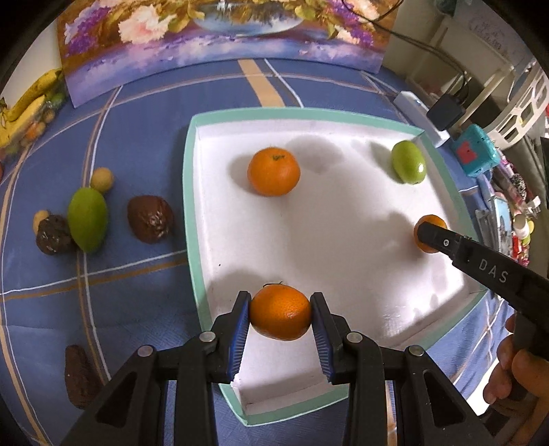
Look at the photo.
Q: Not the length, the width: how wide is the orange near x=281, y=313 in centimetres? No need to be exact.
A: From the image, the width of the orange near x=281, y=313 is estimated at 3 cm.
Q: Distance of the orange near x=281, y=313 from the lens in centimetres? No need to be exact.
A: The scene depth at the orange near x=281, y=313 is 10 cm.
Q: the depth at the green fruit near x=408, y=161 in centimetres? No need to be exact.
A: The green fruit near x=408, y=161 appears at a camera distance of 17 cm.
